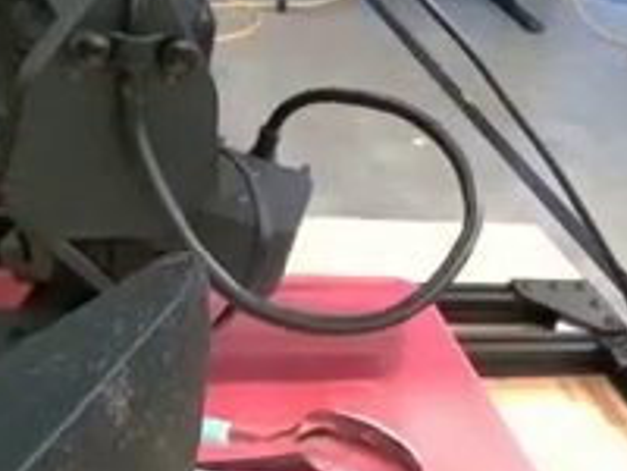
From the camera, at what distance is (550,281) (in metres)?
0.690

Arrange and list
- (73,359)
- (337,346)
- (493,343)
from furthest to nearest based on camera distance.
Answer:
(493,343) > (337,346) > (73,359)

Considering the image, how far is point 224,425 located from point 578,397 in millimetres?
219

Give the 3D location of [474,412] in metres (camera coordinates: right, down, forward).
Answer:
(0.078, 0.084, 0.494)

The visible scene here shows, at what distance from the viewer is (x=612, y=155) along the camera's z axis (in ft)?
10.645

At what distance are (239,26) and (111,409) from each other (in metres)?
3.693

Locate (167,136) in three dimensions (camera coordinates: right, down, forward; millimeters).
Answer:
(-40, -28, 287)

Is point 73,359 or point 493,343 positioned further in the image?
point 493,343

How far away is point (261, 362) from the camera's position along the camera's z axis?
56.2cm

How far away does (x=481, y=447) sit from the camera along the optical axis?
0.481 metres

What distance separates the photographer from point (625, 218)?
2.845m

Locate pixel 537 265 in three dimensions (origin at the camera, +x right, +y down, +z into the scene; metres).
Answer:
(0.160, 0.020, 0.721)

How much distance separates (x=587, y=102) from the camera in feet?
12.075

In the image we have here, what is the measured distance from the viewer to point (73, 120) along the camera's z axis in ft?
0.905

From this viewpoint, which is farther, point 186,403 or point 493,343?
point 493,343

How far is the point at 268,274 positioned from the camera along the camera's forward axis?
0.373 m

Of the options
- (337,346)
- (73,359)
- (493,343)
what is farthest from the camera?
(493,343)

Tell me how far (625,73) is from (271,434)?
3864 millimetres

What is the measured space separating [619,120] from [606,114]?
59mm

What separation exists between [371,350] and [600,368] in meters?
0.160

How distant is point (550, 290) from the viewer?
675mm

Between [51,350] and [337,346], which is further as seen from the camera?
[337,346]

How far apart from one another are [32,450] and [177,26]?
224mm
